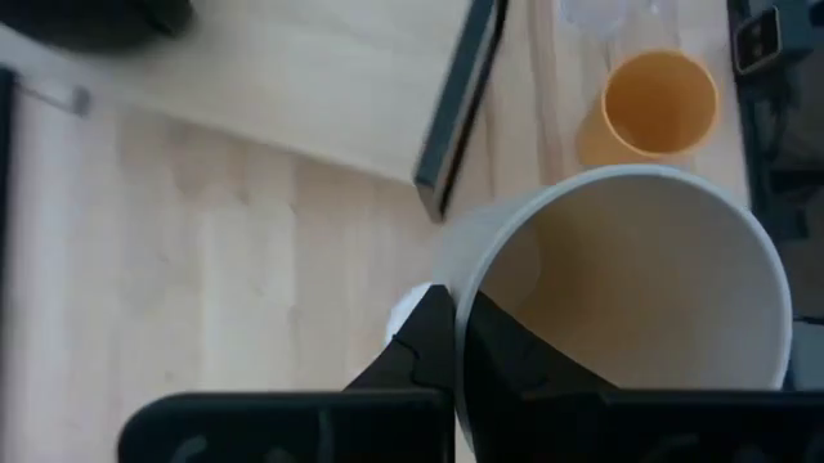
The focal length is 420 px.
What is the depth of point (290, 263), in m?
0.398
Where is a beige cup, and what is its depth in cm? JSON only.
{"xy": [653, 113], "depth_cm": 33.6}
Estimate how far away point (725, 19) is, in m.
0.395
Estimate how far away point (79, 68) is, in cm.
27.1
